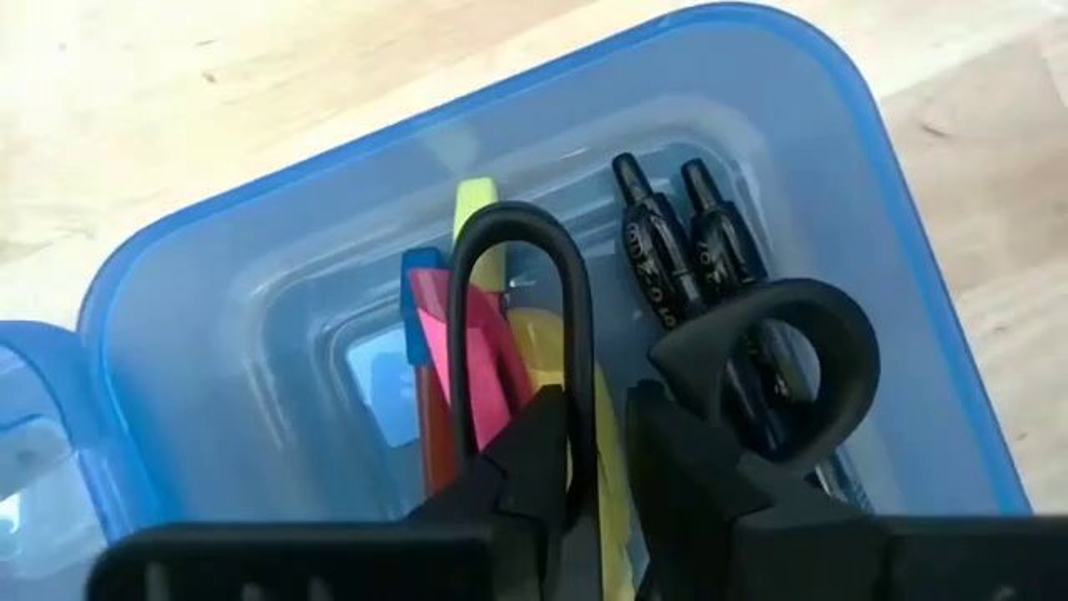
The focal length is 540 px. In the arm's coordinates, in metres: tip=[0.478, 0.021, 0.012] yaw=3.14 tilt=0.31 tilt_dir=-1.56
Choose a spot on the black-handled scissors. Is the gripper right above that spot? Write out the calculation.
Black-handled scissors: pixel (574, 318)
Where the gripper would land: (588, 401)
Offset right in the picture ≈ -0.003 m
Offset up in the picture ≈ 0.017 m
Picture right, in the arm's axes = (cos(yaw), sin(yaw)) = (cos(3.14), sin(3.14)) = (-1.000, 0.002)
Picture up, in the arm's axes = (-sin(yaw), cos(yaw)) = (-0.002, -1.000)
Move = offset right × picture right + offset up × picture up = -0.003 × (-1.000, 0.002) + 0.017 × (-0.002, -1.000) = (0.003, -0.017) m
Goal = tip + move = (0.478, 0.021) + (0.003, -0.017) = (0.481, 0.004) m
Distance to move = √(0.003² + (-0.017)²) = 0.017 m
Lined up (within 0.02 m)? 0.017 < 0.02, so yes
